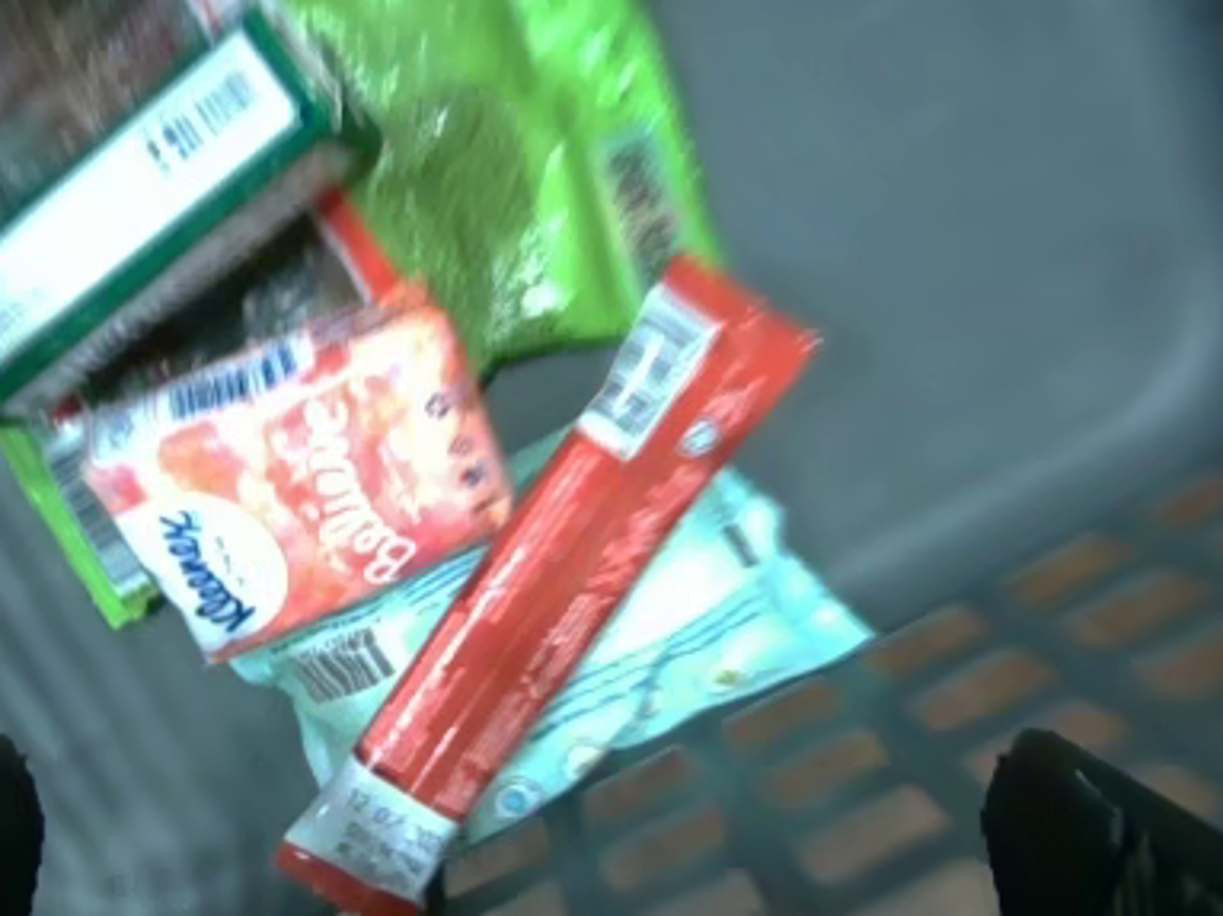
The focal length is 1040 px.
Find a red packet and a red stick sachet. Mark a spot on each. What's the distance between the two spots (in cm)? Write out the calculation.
Red packet: pixel (295, 473), depth ~ 19.5 cm
Red stick sachet: pixel (713, 355), depth ~ 20.3 cm
Gap across the image ~ 8.3 cm
Depth gap = 20.3 - 19.5 = 0.8 cm
Straight-line distance = sqrt(gap across the image**2 + depth gap**2) = sqrt(8.3**2 + 0.8**2) = 8.3 cm
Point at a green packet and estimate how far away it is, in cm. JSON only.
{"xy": [732, 623], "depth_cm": 22.3}
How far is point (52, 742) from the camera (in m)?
0.25
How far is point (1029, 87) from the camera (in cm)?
24.3
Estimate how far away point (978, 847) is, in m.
0.17
